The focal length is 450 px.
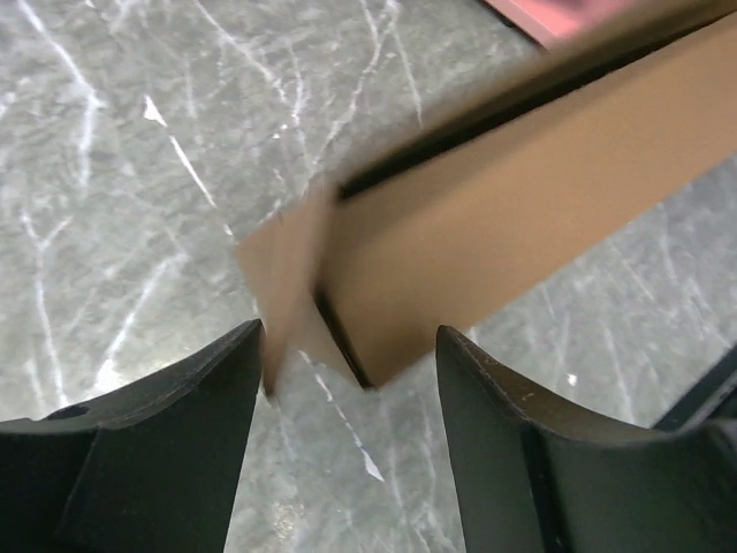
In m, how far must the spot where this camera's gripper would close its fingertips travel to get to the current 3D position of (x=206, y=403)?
0.060

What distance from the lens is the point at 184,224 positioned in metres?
0.318

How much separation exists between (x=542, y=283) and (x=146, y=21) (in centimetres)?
37.9

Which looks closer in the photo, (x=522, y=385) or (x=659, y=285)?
(x=522, y=385)

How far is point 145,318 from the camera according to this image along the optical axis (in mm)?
298

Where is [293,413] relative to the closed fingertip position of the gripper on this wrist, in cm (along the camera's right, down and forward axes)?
(-4.4, 7.3, 15.8)

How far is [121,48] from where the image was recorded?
335mm

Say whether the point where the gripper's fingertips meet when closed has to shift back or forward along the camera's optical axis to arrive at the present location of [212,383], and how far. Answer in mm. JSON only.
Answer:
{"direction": "back", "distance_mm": 49}

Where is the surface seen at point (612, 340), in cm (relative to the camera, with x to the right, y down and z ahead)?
(21.0, 5.2, 38.3)

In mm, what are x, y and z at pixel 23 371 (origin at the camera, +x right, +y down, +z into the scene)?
(-211, 57, 274)

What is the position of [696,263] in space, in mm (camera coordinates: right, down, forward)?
(314, -15, 426)

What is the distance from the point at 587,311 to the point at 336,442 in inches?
9.36

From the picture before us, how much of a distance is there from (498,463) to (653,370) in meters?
0.385

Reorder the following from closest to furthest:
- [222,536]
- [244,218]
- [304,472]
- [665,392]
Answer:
1. [222,536]
2. [304,472]
3. [244,218]
4. [665,392]

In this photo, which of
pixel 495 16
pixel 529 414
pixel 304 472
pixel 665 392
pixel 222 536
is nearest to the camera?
pixel 529 414

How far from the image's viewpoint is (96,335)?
0.288 meters

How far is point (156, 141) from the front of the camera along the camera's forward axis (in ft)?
1.069

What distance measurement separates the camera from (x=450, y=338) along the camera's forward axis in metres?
0.128

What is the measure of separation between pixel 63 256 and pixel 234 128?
0.148 m

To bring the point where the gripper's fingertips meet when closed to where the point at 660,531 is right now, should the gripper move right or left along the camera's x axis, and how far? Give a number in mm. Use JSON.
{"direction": "right", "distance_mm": 33}

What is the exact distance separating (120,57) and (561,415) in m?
0.386

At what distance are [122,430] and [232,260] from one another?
26.4cm

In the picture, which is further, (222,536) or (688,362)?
(688,362)

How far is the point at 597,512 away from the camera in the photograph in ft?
0.167

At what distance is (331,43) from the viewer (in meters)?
0.380

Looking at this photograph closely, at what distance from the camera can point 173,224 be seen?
31.6cm

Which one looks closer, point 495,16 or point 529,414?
point 529,414
